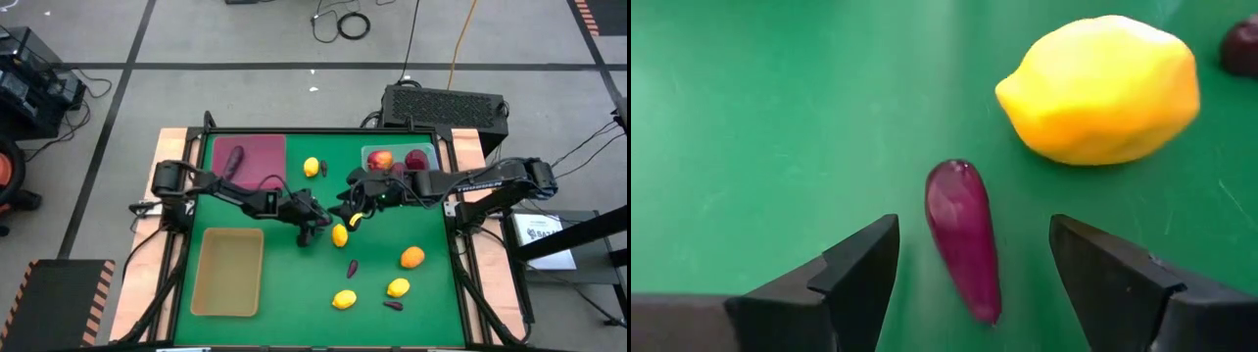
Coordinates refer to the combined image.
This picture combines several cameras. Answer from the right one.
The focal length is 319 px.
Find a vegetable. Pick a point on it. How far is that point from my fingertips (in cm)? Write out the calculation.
Where the fingertips would meet: pixel (976, 234), depth ≈ 11.0 cm
Vegetable: pixel (964, 236), depth ≈ 10.9 cm
Ahead = object depth − fingertip depth = 10.9 − 11.0 = -0.1 cm
Right of the fingertips ≈ -0.4 cm
Down from the fingertips ≈ 0.1 cm
Straight-line distance = √(ahead² + right² + down²) = √((-0.1)² + (-0.4)² + 0.1²) = 0.4 cm
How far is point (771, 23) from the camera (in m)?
0.182
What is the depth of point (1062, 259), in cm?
10.1
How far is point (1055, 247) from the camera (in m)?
0.109
